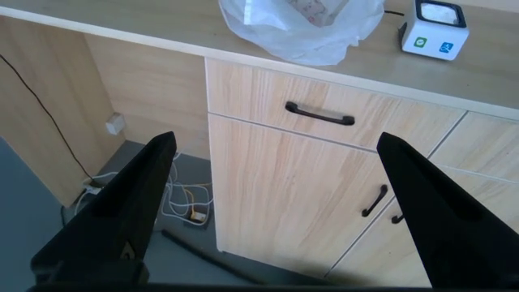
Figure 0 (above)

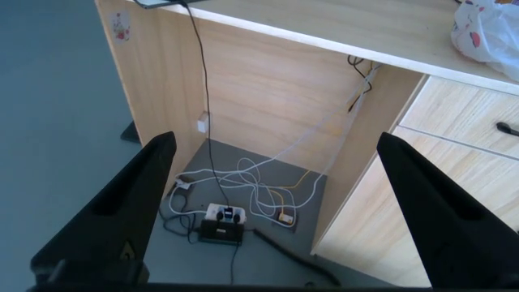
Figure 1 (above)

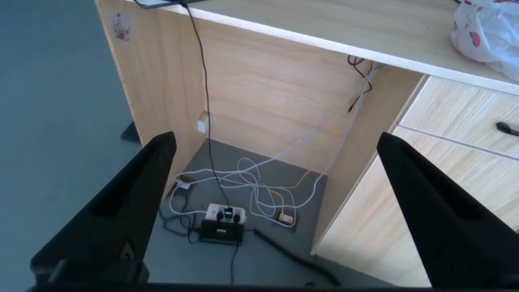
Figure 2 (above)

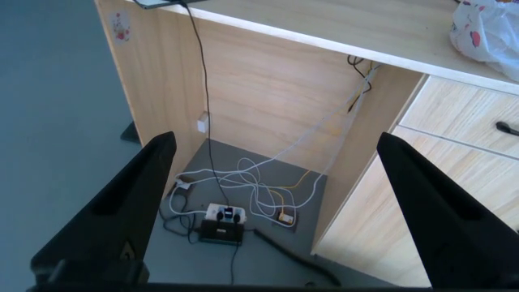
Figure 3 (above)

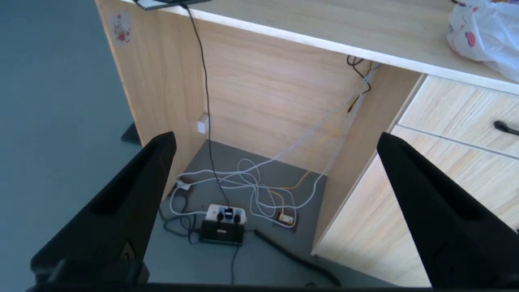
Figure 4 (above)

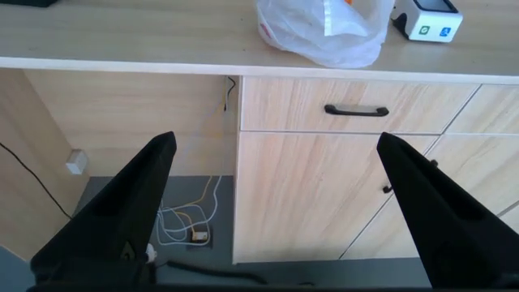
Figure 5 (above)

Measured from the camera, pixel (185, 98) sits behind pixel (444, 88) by 21 inches.
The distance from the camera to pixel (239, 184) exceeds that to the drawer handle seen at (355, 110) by 6 inches.
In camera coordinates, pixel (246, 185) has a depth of 27 inches.
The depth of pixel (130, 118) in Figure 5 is 43 inches.
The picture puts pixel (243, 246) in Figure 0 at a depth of 41 inches.
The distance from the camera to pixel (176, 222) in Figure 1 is 49 inches.
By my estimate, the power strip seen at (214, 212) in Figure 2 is 49 inches from the camera.
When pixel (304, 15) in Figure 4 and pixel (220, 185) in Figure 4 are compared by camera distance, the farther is pixel (220, 185) in Figure 4.
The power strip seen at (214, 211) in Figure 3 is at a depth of 50 inches.
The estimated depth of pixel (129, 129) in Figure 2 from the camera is 62 inches.
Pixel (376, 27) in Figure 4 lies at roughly 24 inches from the camera.
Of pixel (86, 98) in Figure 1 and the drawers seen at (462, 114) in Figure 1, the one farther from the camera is pixel (86, 98) in Figure 1.
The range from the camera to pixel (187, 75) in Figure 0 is 43 inches.
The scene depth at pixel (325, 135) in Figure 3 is 50 inches.
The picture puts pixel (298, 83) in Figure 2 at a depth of 45 inches.
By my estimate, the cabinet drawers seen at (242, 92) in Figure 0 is 20 inches from the camera.
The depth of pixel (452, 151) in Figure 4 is 24 inches.
